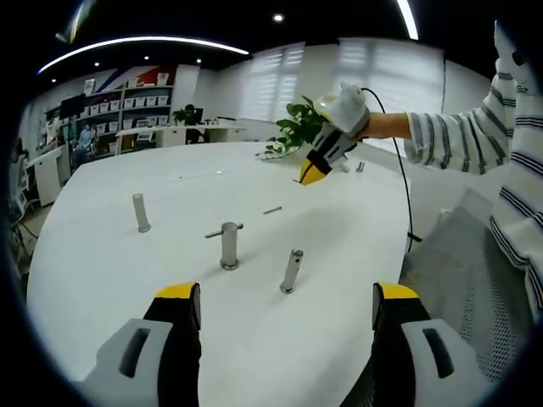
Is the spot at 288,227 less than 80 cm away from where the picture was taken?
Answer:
yes
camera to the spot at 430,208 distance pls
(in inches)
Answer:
Its depth is about 69.1 in.
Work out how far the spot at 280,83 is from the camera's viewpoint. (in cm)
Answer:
287.2 cm from the camera.
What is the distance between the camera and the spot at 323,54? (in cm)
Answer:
Somewhere near 215.8 cm.
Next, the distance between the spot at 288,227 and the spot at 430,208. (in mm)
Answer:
Roughly 2352 mm.
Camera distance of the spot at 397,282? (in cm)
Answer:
Estimated at 24.1 cm.
